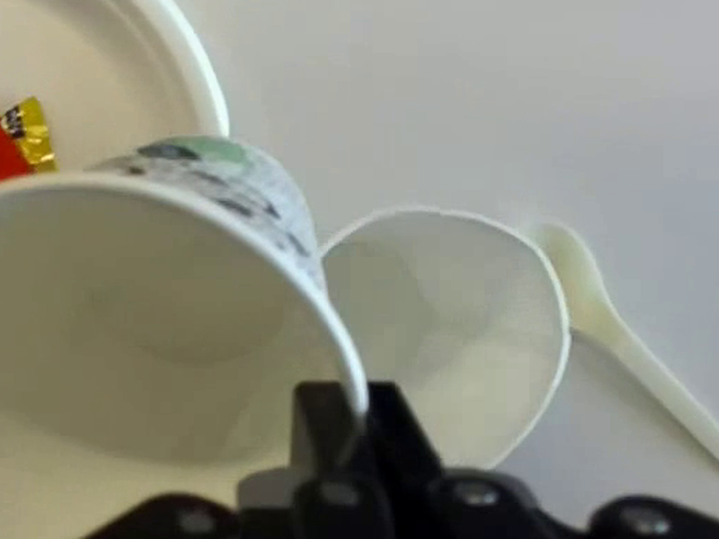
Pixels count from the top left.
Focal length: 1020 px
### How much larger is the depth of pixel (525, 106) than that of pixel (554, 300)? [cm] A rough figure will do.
11 cm

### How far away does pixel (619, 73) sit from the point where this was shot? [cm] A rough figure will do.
45 cm

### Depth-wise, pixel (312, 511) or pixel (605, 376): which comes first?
Pixel (312, 511)

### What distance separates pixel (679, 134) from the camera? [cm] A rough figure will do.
46 cm

